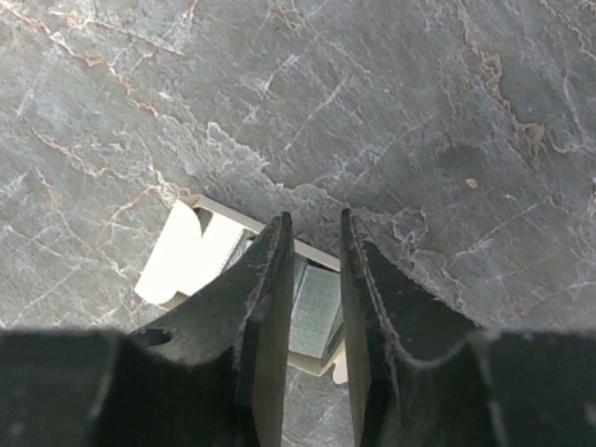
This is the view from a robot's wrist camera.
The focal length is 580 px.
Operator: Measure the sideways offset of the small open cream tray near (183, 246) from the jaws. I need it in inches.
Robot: Left by 1.4 inches.
